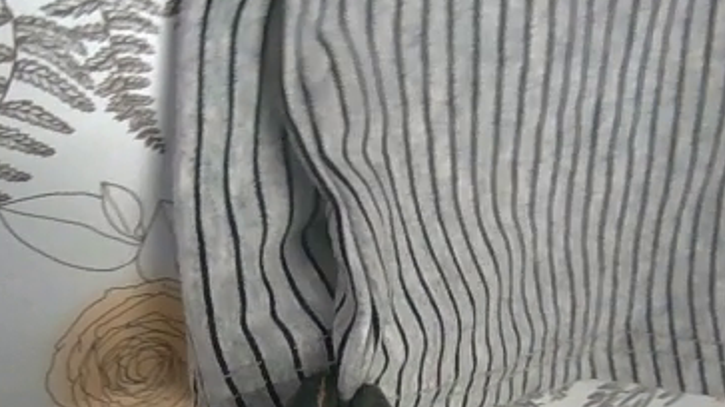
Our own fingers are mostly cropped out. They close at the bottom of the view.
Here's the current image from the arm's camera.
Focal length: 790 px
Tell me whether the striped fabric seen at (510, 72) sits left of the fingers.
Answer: no
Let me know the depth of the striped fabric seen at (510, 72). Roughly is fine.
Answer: 16 cm
